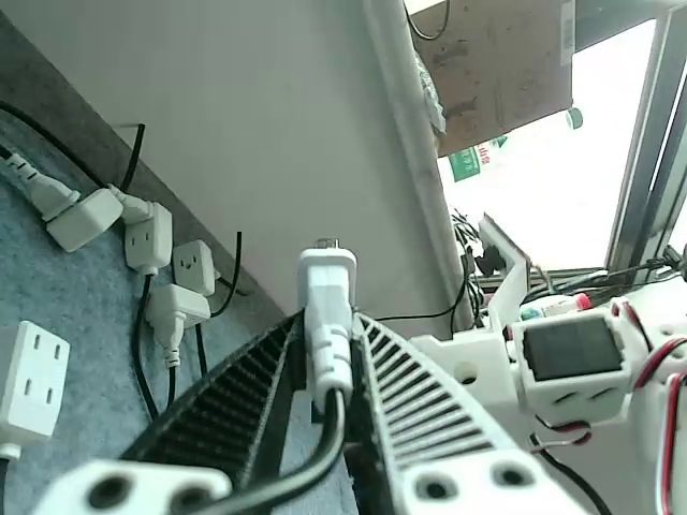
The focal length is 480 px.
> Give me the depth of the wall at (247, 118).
I'd estimate 44.6 centimetres.
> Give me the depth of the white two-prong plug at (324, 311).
I'd estimate 12.4 centimetres.
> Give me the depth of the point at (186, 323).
I'd estimate 36.4 centimetres.
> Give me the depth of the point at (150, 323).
I'd estimate 34.6 centimetres.
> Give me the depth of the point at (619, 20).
I'd estimate 70.4 centimetres.
